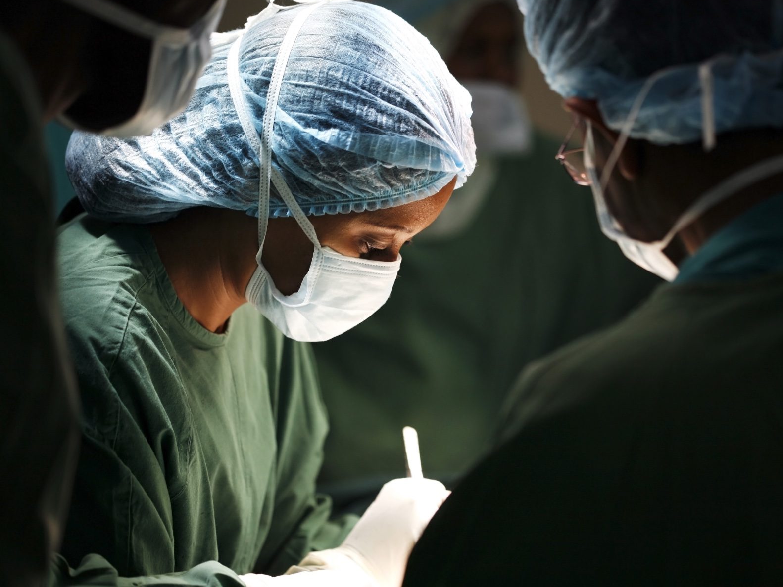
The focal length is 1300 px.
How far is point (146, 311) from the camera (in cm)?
90.9
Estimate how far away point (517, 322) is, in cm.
132.7
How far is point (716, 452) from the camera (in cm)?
67.3
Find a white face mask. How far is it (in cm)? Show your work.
Pixel: (325, 295)
Endpoints: (258, 309), (395, 279)
Span in pixels = sqrt((395 - 258)^2 + (309 - 279)^2) = 140 px
True span ≈ 10.5 cm
Distance from the camera = focal length * true span / span in pixels = 1300 * 10.5 / 140 = 97.5 cm
